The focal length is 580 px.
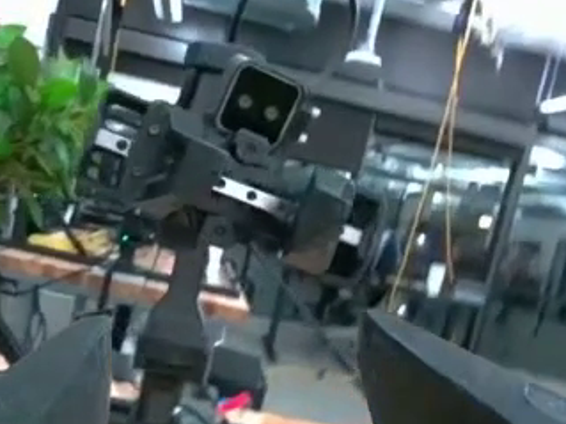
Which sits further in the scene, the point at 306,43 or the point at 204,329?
the point at 306,43

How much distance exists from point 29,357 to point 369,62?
4.851m

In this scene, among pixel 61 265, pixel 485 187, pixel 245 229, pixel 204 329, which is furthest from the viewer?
pixel 485 187

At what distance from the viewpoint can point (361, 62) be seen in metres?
4.731

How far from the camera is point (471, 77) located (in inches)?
193.43

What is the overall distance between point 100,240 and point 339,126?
3.143m

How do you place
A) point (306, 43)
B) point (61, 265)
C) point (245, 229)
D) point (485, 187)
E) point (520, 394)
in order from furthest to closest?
point (485, 187) > point (306, 43) > point (61, 265) > point (245, 229) > point (520, 394)

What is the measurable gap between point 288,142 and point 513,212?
4.989 m

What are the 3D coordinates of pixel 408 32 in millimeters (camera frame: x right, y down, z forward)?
(969, -1413, 4846)

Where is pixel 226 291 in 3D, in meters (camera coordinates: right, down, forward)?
(-0.191, 0.263, 1.881)

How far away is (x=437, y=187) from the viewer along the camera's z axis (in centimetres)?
491.6

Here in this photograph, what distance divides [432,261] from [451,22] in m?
1.879

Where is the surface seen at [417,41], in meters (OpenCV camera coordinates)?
(1.039, -1.343, 4.855)

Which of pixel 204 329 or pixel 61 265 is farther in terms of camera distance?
pixel 61 265

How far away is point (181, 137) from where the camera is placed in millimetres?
311

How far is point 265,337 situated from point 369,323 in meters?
4.412

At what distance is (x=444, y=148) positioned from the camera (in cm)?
489.7

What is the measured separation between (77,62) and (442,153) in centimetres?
466.0

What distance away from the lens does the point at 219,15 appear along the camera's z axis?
4508 mm

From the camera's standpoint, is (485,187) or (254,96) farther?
(485,187)

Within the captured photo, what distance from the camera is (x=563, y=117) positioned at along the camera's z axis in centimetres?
502.5

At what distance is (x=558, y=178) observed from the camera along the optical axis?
16.560ft

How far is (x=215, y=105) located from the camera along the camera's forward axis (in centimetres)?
36.7
